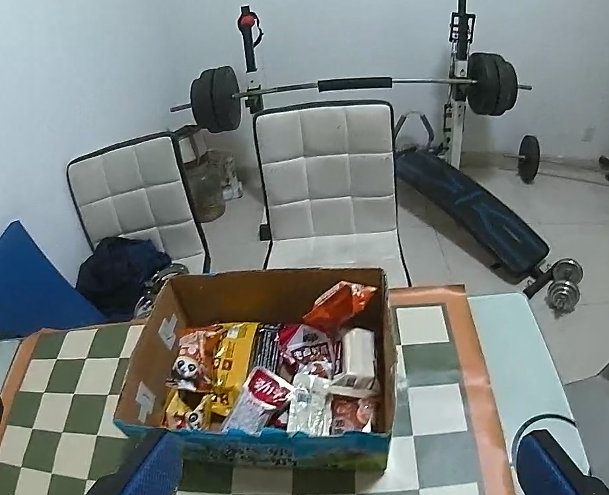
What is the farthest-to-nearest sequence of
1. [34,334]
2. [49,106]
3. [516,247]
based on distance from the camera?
1. [516,247]
2. [49,106]
3. [34,334]

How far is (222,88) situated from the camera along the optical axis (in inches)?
69.81

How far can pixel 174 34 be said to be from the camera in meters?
1.894

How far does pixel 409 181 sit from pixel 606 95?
4.954ft

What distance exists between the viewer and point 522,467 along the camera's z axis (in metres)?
0.092

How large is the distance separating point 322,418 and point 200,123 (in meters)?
1.650

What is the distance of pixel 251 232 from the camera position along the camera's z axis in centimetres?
214.9

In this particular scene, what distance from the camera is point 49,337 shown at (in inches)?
28.55

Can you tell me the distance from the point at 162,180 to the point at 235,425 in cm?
91.8

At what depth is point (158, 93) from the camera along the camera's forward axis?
1906 millimetres

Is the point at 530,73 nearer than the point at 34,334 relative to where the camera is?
No

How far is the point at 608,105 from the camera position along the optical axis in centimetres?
198.4

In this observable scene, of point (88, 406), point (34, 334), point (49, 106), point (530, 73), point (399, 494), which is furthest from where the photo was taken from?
point (530, 73)

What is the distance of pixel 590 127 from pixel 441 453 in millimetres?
2591

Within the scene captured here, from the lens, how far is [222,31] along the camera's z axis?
1.901m

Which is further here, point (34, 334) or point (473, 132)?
point (473, 132)

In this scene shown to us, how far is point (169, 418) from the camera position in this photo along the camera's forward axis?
0.485 m

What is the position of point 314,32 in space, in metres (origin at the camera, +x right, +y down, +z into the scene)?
(0.021, -1.125, 1.916)

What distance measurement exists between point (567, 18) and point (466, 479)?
2.424 m

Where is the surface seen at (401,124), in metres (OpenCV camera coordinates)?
(0.534, -0.718, 2.226)

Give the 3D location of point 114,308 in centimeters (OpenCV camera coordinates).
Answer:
(-59.9, 17.0, 117.1)

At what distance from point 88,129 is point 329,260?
1.006 meters
